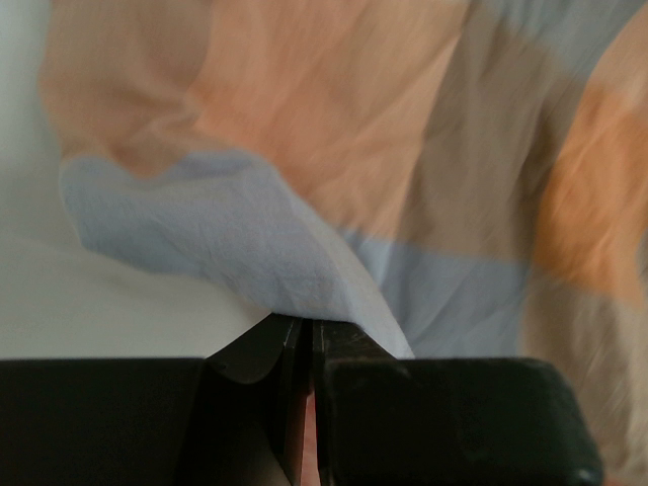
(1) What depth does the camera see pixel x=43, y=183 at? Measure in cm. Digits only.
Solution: 14.3
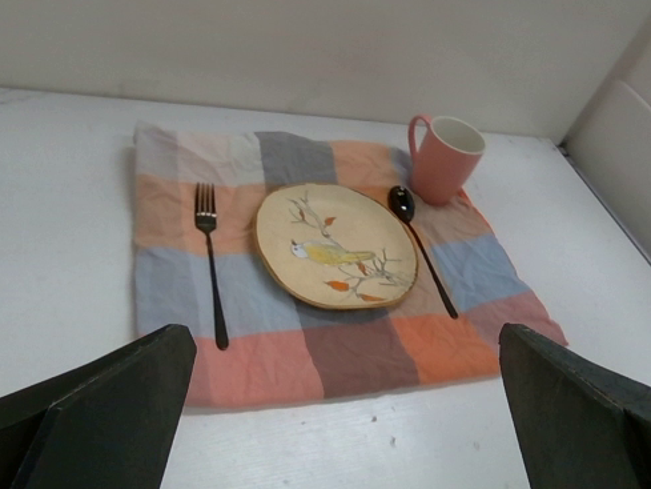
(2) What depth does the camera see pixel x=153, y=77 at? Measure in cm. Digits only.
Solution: 70.7
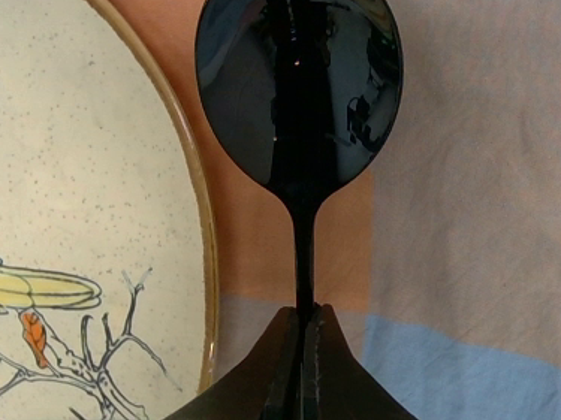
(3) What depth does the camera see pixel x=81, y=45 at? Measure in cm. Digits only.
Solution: 16.1
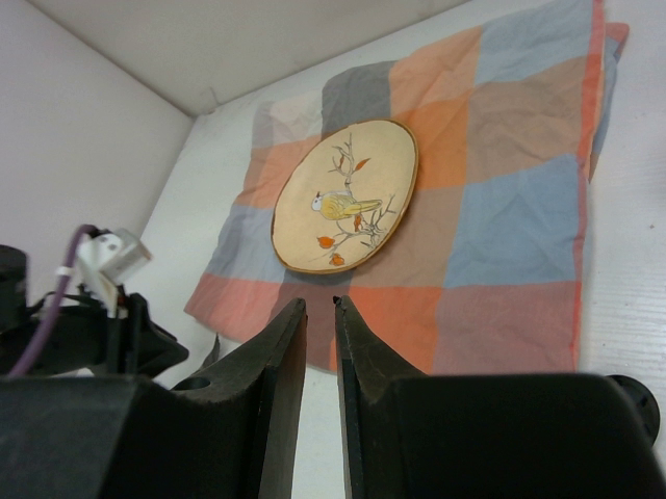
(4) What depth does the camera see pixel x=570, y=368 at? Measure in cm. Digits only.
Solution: 24.1
